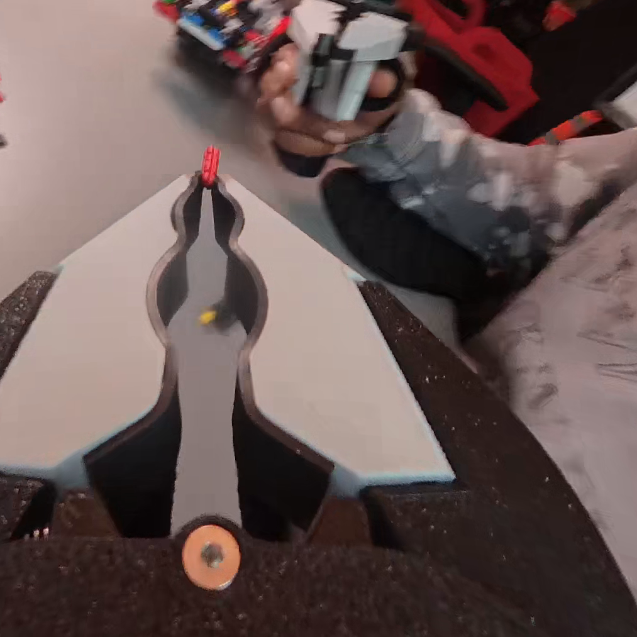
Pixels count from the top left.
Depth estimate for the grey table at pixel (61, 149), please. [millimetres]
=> 278 mm.
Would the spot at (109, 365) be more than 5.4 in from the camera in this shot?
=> Nope
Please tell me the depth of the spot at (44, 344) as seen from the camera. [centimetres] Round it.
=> 8 cm from the camera.
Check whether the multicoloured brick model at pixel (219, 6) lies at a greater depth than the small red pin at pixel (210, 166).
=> Yep
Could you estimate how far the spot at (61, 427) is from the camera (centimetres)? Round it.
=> Maybe 7 cm.
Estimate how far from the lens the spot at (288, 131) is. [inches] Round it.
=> The camera is 13 in from the spot at (288, 131).
